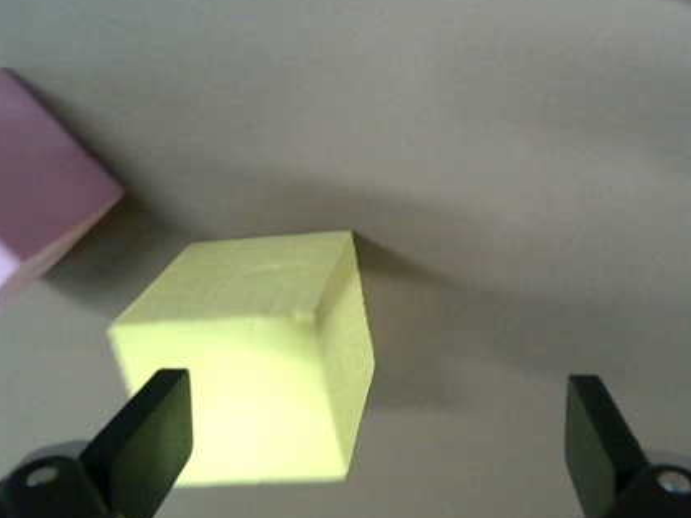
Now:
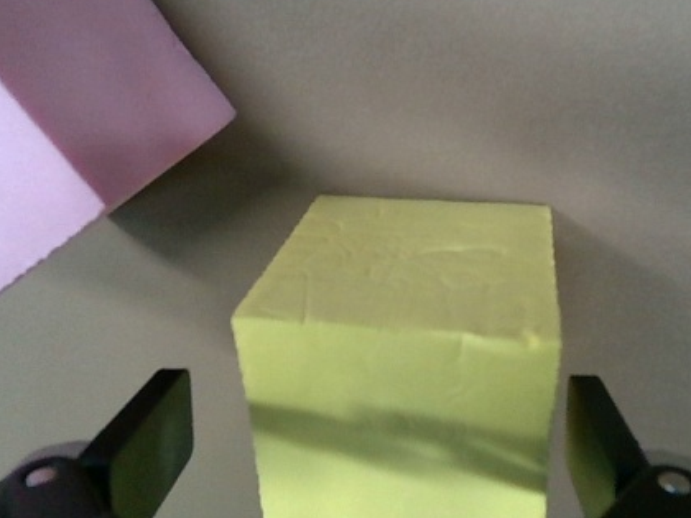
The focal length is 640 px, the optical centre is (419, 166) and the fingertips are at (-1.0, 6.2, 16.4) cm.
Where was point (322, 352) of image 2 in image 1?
[169, 341]
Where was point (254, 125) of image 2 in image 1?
[143, 199]
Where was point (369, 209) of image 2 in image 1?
[223, 248]
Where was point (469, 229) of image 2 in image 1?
[288, 252]
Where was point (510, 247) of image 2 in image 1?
[310, 261]
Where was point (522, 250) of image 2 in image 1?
[317, 262]
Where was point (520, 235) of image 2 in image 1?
[321, 252]
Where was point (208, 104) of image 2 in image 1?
[102, 187]
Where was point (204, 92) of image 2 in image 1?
[100, 179]
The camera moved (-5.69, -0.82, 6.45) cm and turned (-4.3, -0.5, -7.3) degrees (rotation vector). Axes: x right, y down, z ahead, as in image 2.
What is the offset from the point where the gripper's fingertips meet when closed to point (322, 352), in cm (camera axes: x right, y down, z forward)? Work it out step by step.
In image 1: (169, 341)
Lens distortion: small
With the camera's turn undone = (169, 341) rotated by (4.3, 0.5, 7.3) degrees = (162, 258)
Parallax in x = 162 - 322 = -160 px
Pixels from centre = 162 - 419 = -257 px
Depth = (focal length * move right - pixels from centre * move ahead) / parallax = (640 * (-5.69) - (-257) * 6.45) / (-160) = (-3641.6 - (-1657.65)) / (-160) = -1983.95 / (-160) = 12.4 cm
Right of the camera = (x - centre x) * depth / focal length = (322 - 419) * 12.4 / 640 = -1.9 cm
Down from the camera = (y - centre y) * depth / focal length = (352 - 166) * 12.4 / 640 = 3.6 cm
From the fingertips = (right, down, depth) - fingertips = (-1.9, 3.6, 12.4) - (-1.0, 6.2, 16.4) = (-0.9, -2.6, -4.0) cm
Between the fingers? no
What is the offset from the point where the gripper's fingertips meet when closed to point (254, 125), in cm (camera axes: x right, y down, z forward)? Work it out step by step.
In image 1: (143, 199)
Lens distortion: small
With the camera's turn undone = (143, 199) rotated by (4.3, 0.5, 7.3) degrees = (150, 116)
Parallax in x = 150 - 254 = -104 px
Pixels from centre = 150 - 419 = -269 px
Depth = (focal length * move right - pixels from centre * move ahead) / parallax = (640 * (-5.69) - (-269) * 6.45) / (-104) = (-3641.6 - (-1735.05)) / (-104) = -1906.55 / (-104) = 18.3 cm
Right of the camera = (x - centre x) * depth / focal length = (254 - 419) * 18.3 / 640 = -4.7 cm
Down from the camera = (y - centre y) * depth / focal length = (125 - 166) * 18.3 / 640 = -1.2 cm
From the fingertips = (right, down, depth) - fingertips = (-4.7, -1.2, 18.3) - (-1.0, 6.2, 16.4) = (-3.7, -7.4, 1.9) cm
Between the fingers? no
